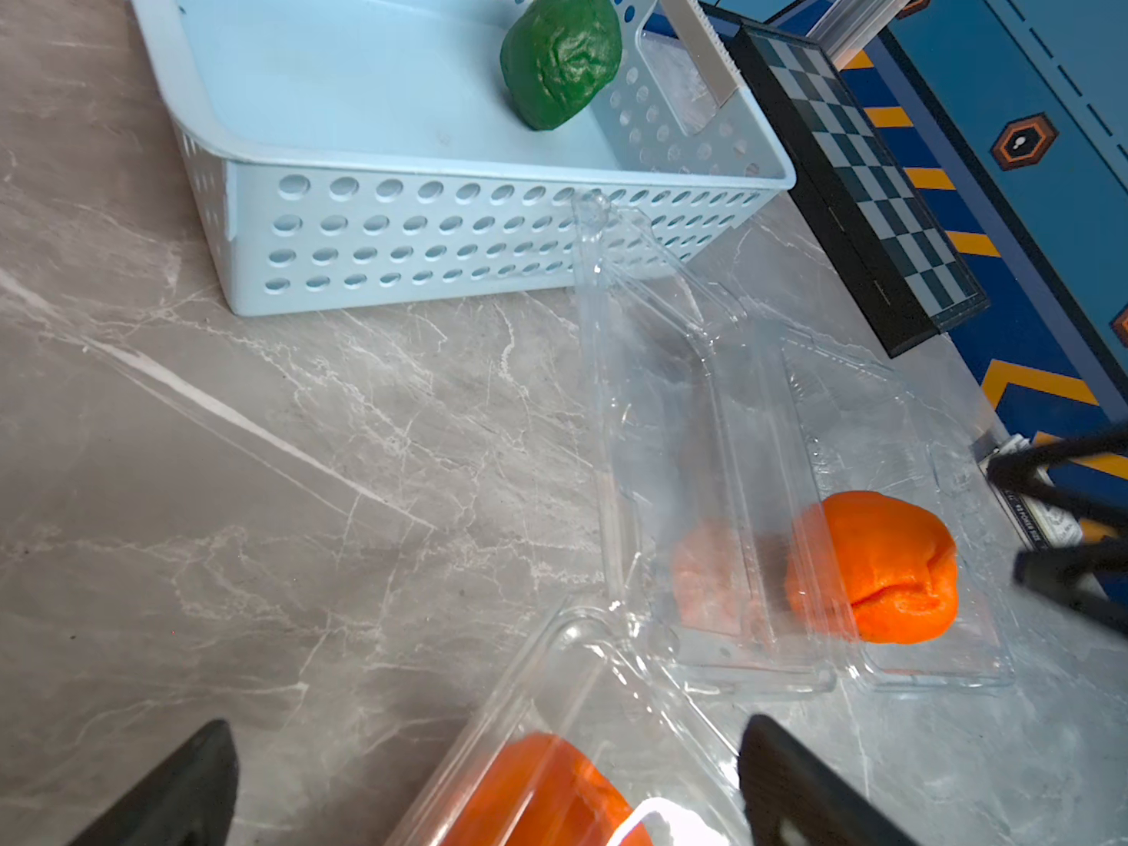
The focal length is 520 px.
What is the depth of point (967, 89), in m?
0.555
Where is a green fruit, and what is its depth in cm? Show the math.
Location: (562, 43)
Opposite edges: (501, 64), (619, 64)
Size in pixels = 619 − 501 = 118 px
Physical size ≈ 6.8 cm
Distance = focal length × physical size ÷ size in pixels = 520 × 6.8 ÷ 118 = 30.0 cm
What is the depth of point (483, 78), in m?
0.321
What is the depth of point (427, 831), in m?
0.167
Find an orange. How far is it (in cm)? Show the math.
Location: (890, 539)
Opposite edges: (846, 592), (944, 525)
Size in pixels = √((944 − 846)² + (592 − 525)²) = 119 px
Physical size ≈ 6.0 cm
Distance = focal length × physical size ÷ size in pixels = 520 × 6.0 ÷ 119 = 26.2 cm
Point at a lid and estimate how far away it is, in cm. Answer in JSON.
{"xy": [578, 817], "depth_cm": 14.4}
